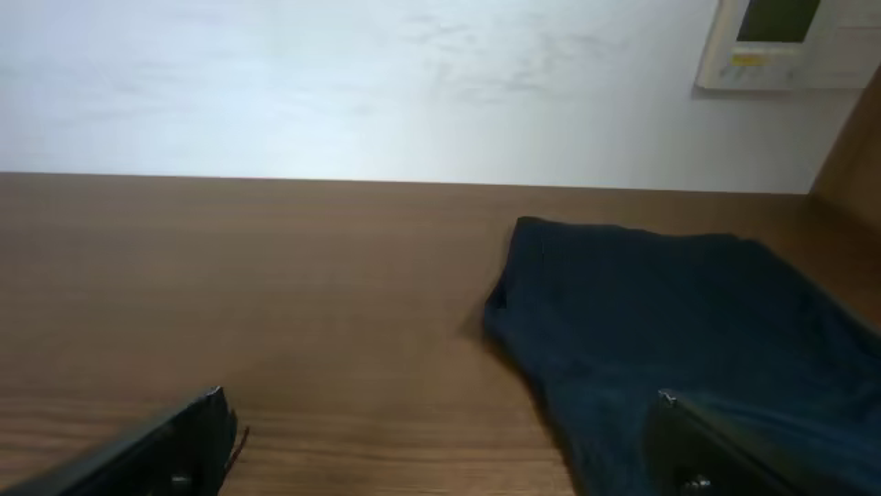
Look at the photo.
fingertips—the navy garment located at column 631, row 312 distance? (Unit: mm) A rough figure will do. Approximately 328 millimetres.
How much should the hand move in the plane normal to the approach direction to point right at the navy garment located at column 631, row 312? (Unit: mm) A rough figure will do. Right by 163 millimetres / down by 136 millimetres.
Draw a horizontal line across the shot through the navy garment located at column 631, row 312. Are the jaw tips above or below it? Below.
